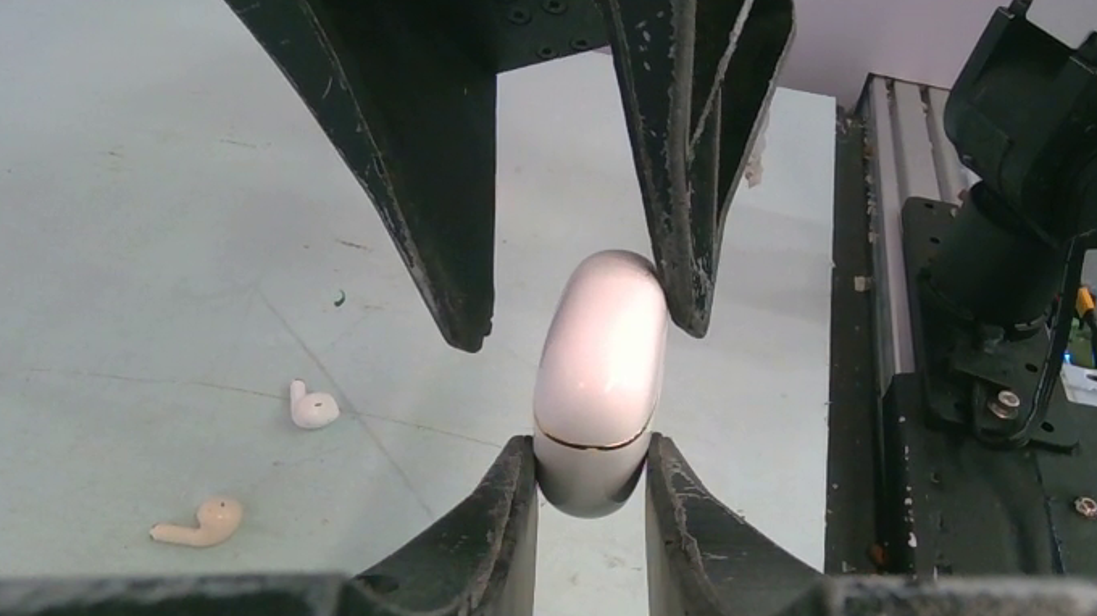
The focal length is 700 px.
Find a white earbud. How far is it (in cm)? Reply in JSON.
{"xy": [221, 511], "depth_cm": 25.4}
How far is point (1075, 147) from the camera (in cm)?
27.7
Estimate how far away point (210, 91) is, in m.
0.493
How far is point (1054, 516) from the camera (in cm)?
29.2
